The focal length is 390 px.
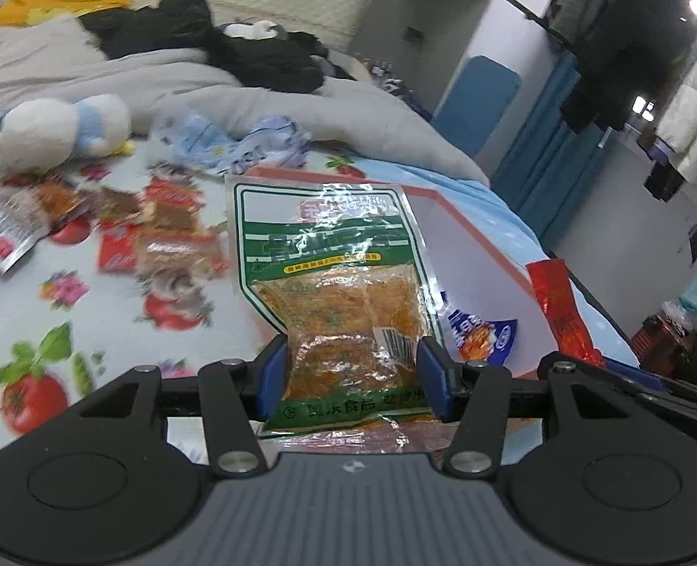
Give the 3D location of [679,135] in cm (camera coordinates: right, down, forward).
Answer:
(103.0, -43.3, 83.0)

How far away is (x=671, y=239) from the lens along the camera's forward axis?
1640mm

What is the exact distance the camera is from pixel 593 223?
2.096 m

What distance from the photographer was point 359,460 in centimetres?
6.4

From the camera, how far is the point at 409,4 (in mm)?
1858

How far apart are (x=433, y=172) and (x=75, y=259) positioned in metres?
0.864

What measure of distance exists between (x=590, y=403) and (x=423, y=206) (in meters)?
0.565

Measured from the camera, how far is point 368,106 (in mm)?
1014

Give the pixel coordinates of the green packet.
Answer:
(336, 286)

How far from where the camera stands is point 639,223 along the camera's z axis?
181.8 centimetres

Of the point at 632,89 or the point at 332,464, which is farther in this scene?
the point at 632,89

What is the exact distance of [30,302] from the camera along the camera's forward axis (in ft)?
1.044

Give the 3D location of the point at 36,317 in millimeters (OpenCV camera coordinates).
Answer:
(-320, 43, 310)

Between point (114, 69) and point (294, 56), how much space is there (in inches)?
20.22

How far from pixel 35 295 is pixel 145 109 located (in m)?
0.416

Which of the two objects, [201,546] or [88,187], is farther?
[88,187]

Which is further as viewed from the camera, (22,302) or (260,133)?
(260,133)

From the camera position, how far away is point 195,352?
373 millimetres
